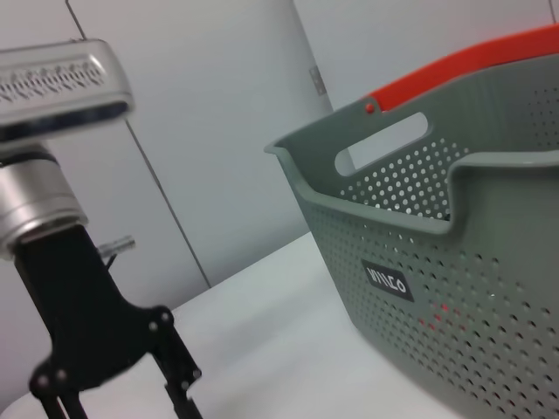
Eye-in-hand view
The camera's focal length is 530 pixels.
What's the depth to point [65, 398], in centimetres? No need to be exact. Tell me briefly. In camera coordinates, point [65, 398] has a depth of 34 centimetres.
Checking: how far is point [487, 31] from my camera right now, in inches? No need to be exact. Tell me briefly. From where the picture was taken, point [487, 31] is about 20 inches away.
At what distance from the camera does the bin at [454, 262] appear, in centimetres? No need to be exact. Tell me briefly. Measured from the camera, the bin at [454, 262] is 26 centimetres away.
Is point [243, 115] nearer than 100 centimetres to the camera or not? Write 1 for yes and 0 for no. 1
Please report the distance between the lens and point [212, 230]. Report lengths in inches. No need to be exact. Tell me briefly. Point [212, 230] lies at roughly 32 inches from the camera.
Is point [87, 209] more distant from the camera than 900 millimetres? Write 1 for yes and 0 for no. 0
